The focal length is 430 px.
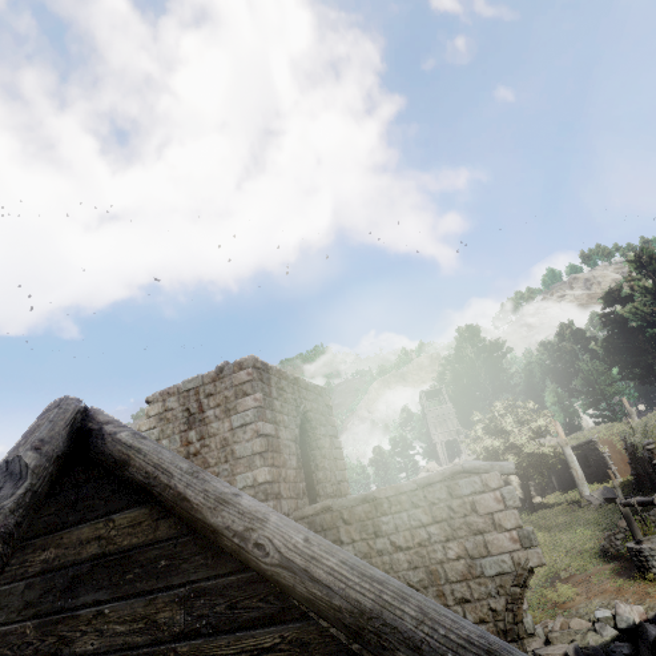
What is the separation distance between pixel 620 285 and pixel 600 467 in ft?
60.8

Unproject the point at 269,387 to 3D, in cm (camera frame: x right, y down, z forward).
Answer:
(-186, 189, 1380)

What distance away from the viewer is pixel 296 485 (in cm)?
1330

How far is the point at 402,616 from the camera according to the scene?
2.78m

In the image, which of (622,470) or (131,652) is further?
(622,470)

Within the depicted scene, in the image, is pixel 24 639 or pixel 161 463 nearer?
pixel 161 463

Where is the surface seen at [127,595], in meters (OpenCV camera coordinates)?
(-1.75, 2.32, 3.94)

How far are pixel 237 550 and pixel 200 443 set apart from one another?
34.5 ft

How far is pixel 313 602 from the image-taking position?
120 inches

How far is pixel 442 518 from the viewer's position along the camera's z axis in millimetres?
10996

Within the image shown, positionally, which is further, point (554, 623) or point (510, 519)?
point (554, 623)

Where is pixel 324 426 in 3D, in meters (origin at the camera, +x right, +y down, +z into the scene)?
(-0.15, 3.76, 16.77)

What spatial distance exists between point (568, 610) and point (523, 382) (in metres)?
45.9

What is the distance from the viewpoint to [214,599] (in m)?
3.53

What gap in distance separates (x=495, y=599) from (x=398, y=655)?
906 cm

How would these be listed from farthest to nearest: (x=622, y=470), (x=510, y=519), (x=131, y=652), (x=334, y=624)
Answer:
(x=622, y=470)
(x=510, y=519)
(x=131, y=652)
(x=334, y=624)

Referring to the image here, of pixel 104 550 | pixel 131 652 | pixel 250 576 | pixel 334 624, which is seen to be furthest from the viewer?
pixel 104 550

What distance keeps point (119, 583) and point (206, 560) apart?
1.01m

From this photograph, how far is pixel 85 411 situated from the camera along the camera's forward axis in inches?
185

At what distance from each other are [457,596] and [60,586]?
9.03 metres

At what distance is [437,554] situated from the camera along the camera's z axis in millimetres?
10821

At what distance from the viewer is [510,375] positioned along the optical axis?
51100mm

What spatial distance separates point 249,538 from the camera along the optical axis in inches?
132
